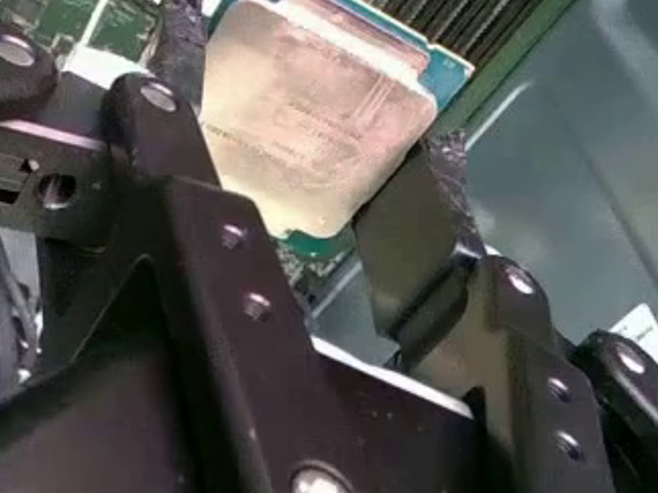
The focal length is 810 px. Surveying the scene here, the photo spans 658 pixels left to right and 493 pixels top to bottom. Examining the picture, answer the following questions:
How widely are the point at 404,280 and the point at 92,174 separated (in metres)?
0.060

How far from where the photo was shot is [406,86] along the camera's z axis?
141 mm

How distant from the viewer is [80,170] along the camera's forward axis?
9.9cm

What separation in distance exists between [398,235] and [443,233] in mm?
13

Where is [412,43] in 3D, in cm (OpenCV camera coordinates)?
(1.5, -3.6, 14.3)

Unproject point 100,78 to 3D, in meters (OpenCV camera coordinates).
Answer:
(-0.033, -0.025, 0.114)

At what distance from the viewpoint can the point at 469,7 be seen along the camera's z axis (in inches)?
10.94

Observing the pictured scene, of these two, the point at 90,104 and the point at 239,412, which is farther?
the point at 90,104

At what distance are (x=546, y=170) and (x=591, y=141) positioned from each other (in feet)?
0.055

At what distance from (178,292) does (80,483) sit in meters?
0.022

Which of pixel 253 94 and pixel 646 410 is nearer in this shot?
pixel 646 410

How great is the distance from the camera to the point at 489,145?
0.948 feet

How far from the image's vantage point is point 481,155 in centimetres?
29.0

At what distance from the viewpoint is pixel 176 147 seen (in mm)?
100

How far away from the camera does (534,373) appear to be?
0.099 metres

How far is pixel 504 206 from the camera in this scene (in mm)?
268

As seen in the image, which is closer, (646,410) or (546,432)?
(546,432)

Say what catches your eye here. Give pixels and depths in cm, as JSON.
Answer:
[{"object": "cpu", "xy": [316, 92], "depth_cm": 14.0}]
